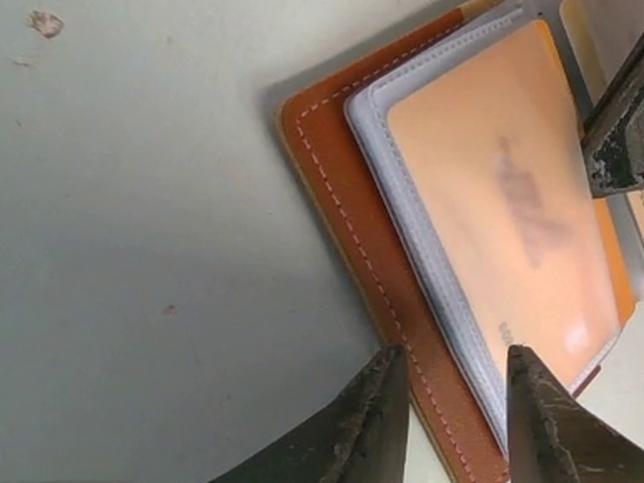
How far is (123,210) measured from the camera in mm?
122

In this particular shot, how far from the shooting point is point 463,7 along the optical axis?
0.165 meters

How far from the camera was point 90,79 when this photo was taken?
4.73 inches

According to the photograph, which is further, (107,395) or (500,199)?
(500,199)

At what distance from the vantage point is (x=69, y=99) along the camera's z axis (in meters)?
0.118

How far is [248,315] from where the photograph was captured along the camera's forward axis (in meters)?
0.134

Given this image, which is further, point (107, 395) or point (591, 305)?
point (591, 305)

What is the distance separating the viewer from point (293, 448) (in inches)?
3.64

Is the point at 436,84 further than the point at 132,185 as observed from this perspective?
Yes

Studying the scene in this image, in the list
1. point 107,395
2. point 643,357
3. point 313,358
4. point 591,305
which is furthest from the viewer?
point 643,357

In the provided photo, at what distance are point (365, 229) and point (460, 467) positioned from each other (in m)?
0.060

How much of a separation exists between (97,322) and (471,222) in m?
0.076

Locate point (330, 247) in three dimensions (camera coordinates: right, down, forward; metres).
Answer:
(0.002, 0.001, 0.145)

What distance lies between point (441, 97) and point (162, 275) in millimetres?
67

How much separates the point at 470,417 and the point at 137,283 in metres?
0.078

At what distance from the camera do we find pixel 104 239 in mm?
120

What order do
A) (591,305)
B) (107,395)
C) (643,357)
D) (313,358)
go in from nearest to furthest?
(107,395) < (313,358) < (591,305) < (643,357)

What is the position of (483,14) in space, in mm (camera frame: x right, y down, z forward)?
(37, -52, 163)

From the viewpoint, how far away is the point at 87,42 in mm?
120

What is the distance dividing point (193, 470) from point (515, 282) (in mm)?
79

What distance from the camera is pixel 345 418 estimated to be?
0.336 feet

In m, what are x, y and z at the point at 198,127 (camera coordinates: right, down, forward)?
(-0.020, -0.019, 0.130)
